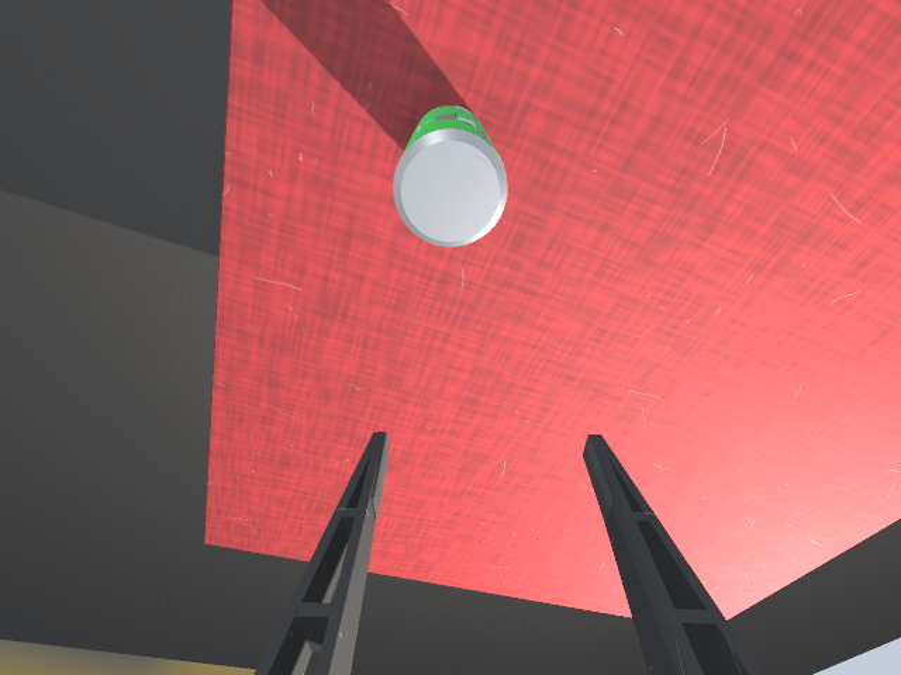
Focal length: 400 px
Query: How much approach distance remains between the fingertips and the can, in mm?
Result: In the gripper's forward direction, the gap from the tips to the can measures 100 mm.
Query: does the gripper's pointing line pass within 38 mm of the can
Result: no
Query: What's the distance from the claw tips to the spot at pixel 245,82, in mm?
Result: From the end effector fingertips to the spot at pixel 245,82 it is 292 mm.
